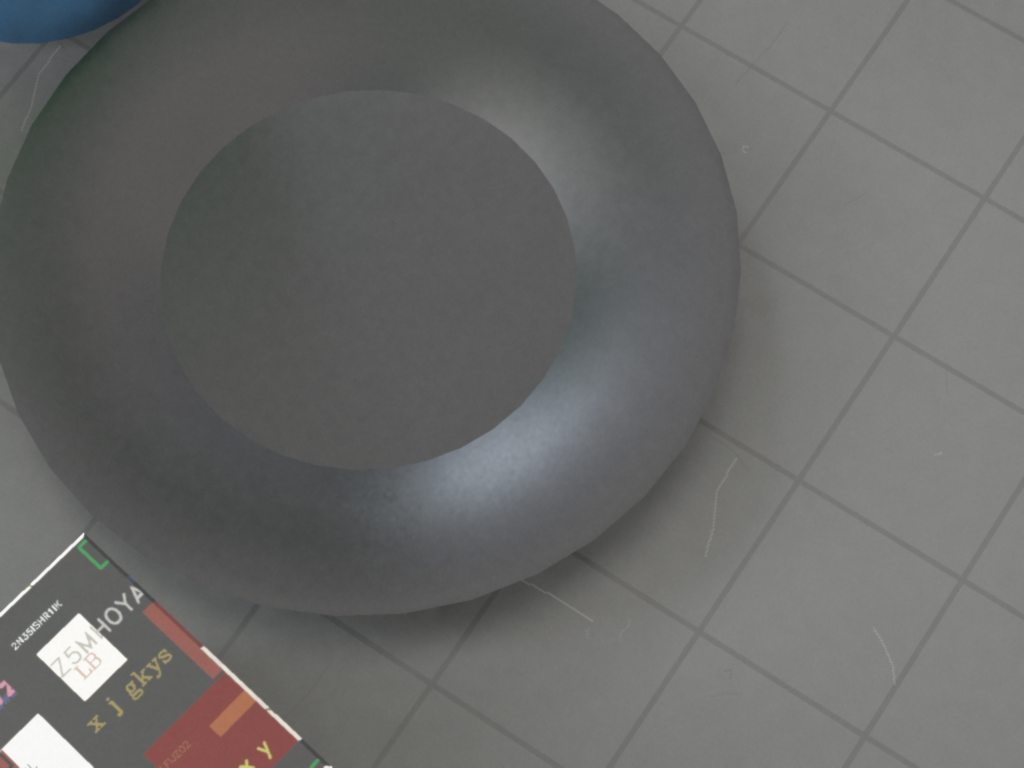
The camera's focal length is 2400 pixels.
(1) If I'm looking through this camera, how far away is the plate at <365, 290>? Tell me briefly.
Solution: Approximately 21.9 inches.
(2) Looking from the camera, how much further away is point <877, 655> than point <135, 623>? Tell me briefly.
Solution: Close to 3.0 inches.
(3) Estimate the distance from the camera to point <818, 741>. Tell me briefly.
Solution: 20.5 inches or so.
(4) Judging from the image, how far is point <343, 74> from the plate at <365, 290>? Tell me briefly.
Solution: roughly 2.2 inches
(5) Does the camera see point <337, 233> at a greater distance than point <24, 691>?
Solution: Yes
(6) Depth of point <343, 74> from the viewer? Tell me briefly.
Solution: Depth: 22.6 inches.
(7) does the camera sit more than 12 inches from point <442, 310>
Solution: Yes
